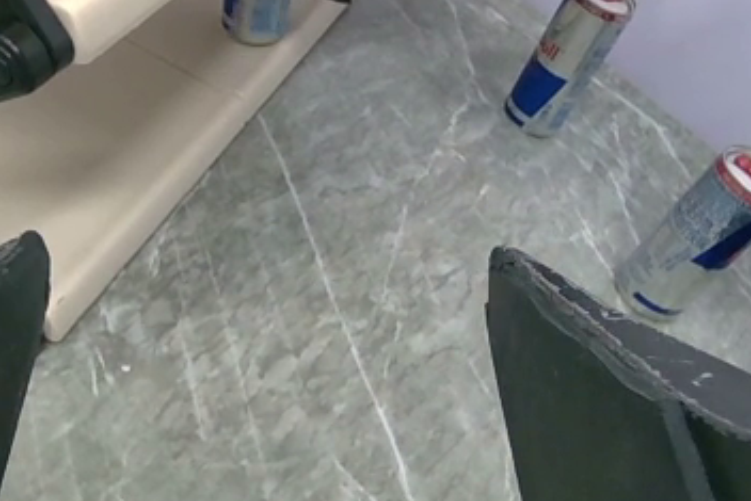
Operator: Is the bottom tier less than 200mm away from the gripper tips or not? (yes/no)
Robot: no
